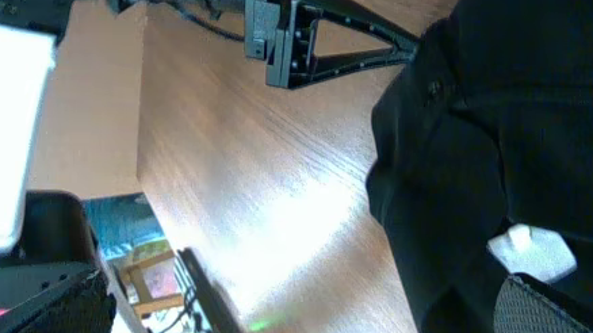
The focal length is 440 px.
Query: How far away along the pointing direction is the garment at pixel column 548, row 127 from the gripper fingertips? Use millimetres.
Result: The axial distance from the jaws to the garment at pixel column 548, row 127 is 114 millimetres.
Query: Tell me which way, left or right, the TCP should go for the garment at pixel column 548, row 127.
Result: From the hand's current position, the garment at pixel column 548, row 127 is to the right.
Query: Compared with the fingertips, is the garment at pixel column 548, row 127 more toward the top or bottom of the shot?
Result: The garment at pixel column 548, row 127 is closer to the top edge than the fingertips.
